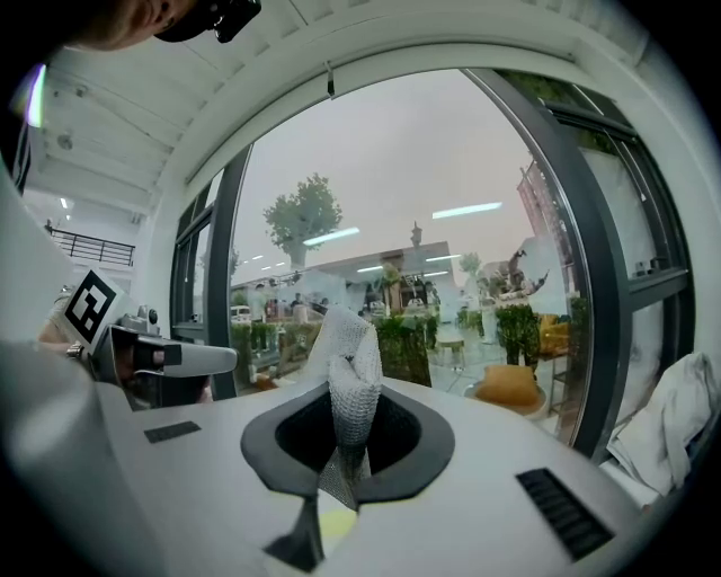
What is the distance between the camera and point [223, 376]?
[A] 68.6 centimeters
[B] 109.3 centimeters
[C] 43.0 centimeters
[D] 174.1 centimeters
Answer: [A]
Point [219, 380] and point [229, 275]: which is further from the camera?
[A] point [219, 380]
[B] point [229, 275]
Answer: [B]
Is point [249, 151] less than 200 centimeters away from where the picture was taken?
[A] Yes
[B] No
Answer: [A]
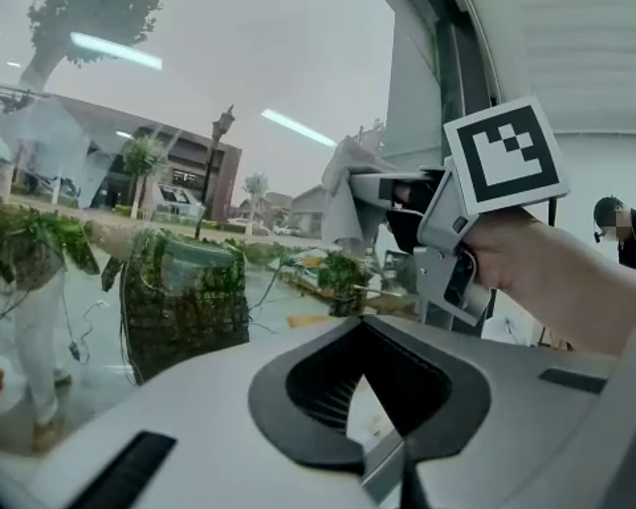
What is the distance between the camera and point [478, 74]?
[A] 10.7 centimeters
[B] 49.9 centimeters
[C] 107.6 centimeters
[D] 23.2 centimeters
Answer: [B]
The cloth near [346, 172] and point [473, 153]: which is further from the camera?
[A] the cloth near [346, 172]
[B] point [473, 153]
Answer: [A]
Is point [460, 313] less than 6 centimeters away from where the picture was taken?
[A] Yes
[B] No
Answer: [B]
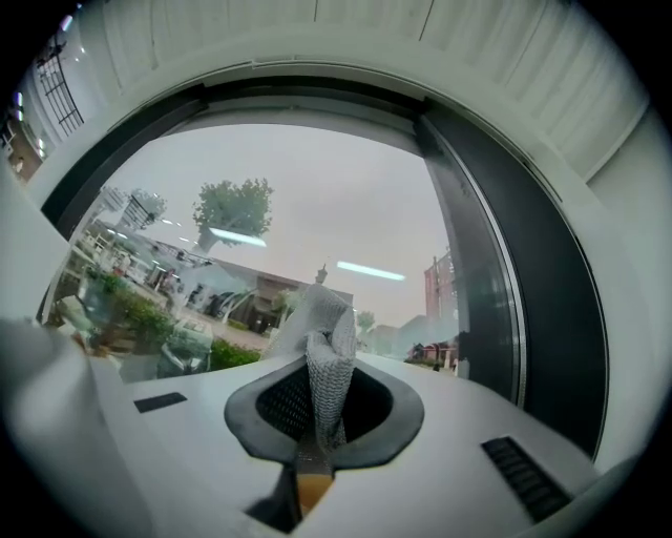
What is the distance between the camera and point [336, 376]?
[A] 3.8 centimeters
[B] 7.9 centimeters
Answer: [B]
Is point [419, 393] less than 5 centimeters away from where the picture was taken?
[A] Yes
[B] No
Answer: [B]
